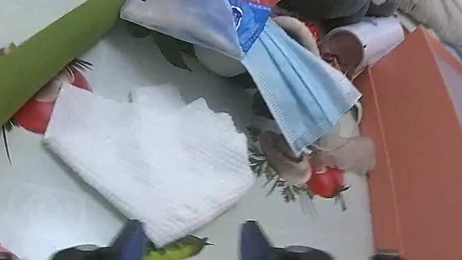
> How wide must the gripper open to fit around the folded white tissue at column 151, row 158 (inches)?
4.9 in
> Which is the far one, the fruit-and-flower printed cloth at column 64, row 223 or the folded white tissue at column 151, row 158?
the folded white tissue
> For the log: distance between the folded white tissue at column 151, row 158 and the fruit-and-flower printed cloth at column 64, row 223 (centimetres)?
7.6 cm
